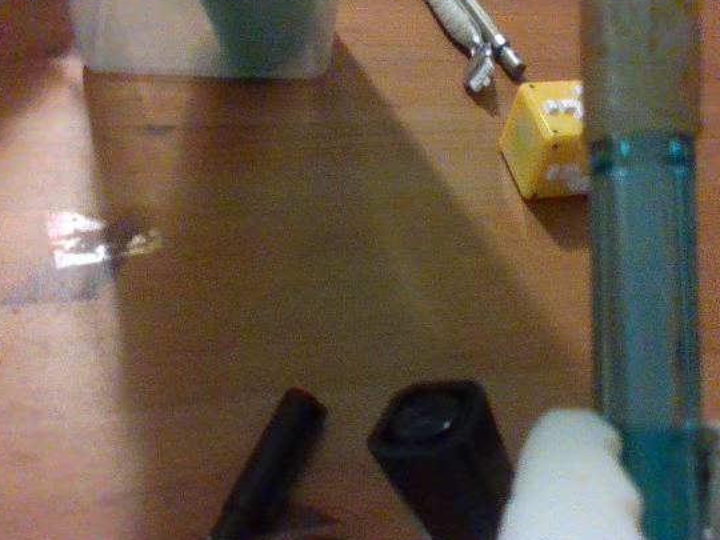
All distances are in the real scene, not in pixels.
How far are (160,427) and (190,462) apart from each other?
0.019 meters

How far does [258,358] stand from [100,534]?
83 mm

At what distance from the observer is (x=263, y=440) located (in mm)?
129

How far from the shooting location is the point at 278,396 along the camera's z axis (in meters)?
0.140

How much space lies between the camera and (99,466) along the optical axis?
4.91 inches

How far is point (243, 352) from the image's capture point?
14.4cm

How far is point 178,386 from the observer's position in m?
0.137

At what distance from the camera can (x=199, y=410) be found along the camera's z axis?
135 millimetres

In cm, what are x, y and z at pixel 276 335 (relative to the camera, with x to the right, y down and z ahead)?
(-3.8, 3.0, 14.8)

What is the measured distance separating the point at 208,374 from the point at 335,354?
0.180ft

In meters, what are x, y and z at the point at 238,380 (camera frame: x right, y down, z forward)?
(-0.053, 0.048, 0.140)

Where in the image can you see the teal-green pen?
(644, 347)

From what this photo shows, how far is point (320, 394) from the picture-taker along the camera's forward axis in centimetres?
14.2

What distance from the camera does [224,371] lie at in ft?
0.463
